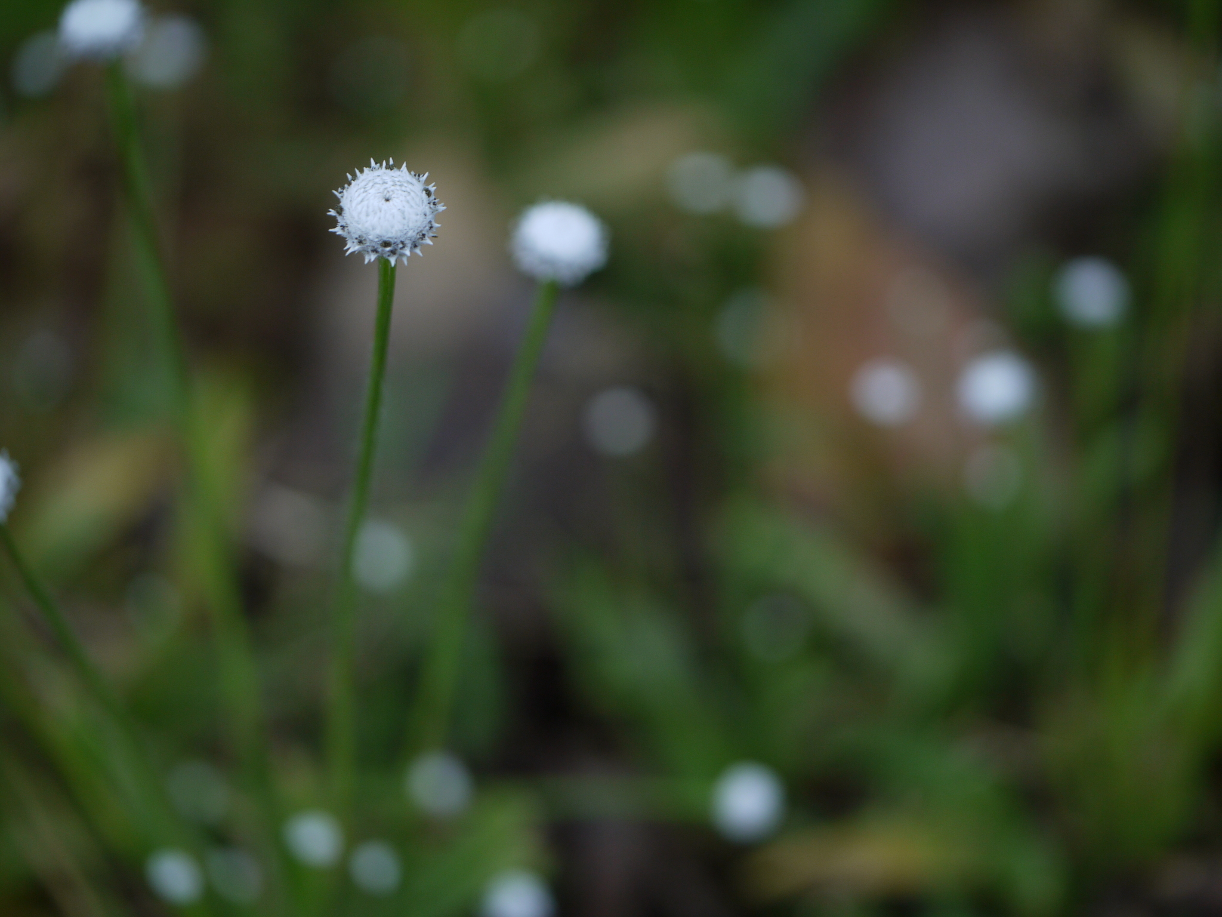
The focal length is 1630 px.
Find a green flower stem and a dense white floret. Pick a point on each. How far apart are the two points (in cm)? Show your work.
Green flower stem: pixel (198, 478), depth ≈ 12.6 cm
Dense white floret: pixel (386, 213), depth ≈ 8.9 cm
Difference in the image plane ≈ 2.5 cm
Depth difference = 12.6 - 8.9 = 3.7 cm
Distance = √(difference in the image plane² + depth difference²) = √(2.5² + 3.7²) = 4.5 cm
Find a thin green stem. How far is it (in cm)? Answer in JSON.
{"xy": [347, 556], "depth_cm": 11.0}
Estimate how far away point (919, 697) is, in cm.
16.5
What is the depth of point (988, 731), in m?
0.166
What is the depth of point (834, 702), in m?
0.170
